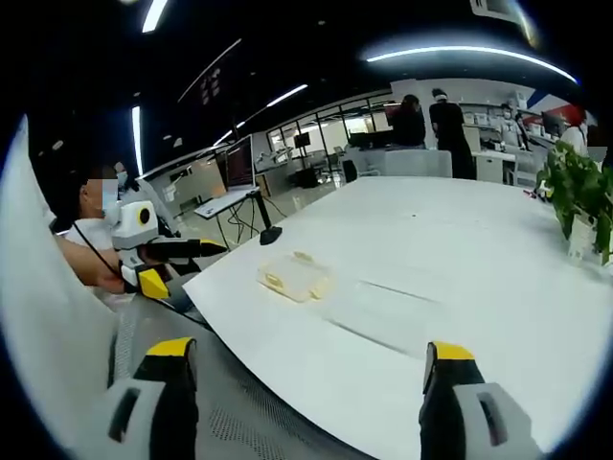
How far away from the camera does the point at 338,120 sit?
4437 millimetres

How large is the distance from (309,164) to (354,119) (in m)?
1.69

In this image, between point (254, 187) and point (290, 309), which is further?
point (254, 187)

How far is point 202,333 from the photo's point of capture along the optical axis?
1.097 ft

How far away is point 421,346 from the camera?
0.22 metres

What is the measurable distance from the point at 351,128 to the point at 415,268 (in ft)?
16.80

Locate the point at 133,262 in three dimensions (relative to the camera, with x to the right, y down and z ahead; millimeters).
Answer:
(-230, 23, 194)

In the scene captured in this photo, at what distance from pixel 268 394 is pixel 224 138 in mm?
5787

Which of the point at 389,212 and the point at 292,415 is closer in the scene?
the point at 292,415

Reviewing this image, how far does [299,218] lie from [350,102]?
4.89 m

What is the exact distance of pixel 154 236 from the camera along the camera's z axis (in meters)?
0.26

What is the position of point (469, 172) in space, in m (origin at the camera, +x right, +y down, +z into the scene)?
(1.577, -0.708, 1.392)

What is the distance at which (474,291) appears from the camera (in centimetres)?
25.8

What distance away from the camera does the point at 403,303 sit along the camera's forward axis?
303 millimetres

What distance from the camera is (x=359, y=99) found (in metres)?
3.90

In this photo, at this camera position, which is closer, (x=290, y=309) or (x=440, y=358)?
(x=440, y=358)

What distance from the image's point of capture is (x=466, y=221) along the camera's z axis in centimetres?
44.8
